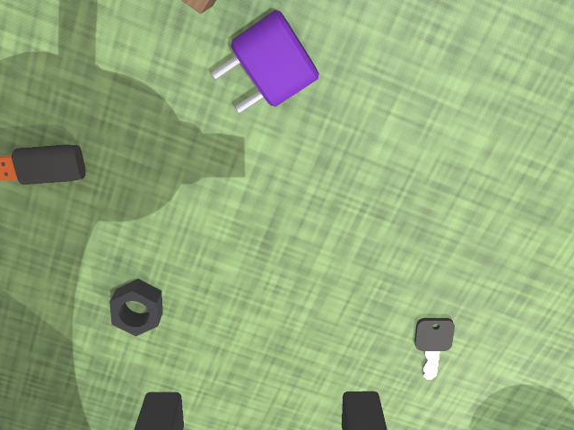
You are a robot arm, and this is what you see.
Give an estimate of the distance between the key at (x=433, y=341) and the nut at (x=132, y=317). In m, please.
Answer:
Best guess: 0.173 m.
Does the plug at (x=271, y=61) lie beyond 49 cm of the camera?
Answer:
no
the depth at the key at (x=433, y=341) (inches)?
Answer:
That's 13.2 in.
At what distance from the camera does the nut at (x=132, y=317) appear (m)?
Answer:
Around 0.325 m.
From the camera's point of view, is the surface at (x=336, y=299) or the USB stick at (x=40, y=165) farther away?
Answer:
The surface at (x=336, y=299) is further away.
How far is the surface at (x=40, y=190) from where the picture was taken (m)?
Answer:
That's 0.300 m.
